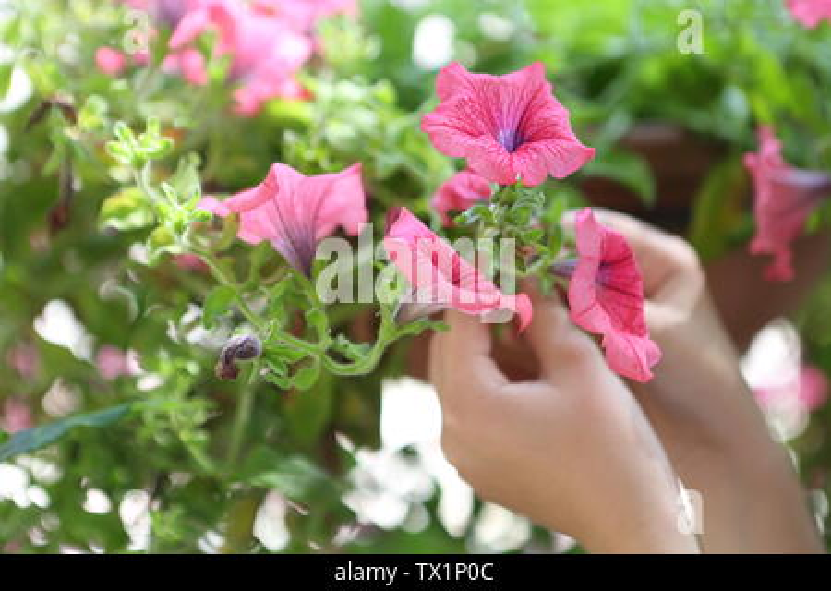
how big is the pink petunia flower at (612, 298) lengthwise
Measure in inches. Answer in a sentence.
The actual length of the pink petunia flower at (612, 298) is close to 2.6 in.

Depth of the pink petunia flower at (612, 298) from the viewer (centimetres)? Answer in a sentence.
The range from the camera to the pink petunia flower at (612, 298) is 61.5 cm.

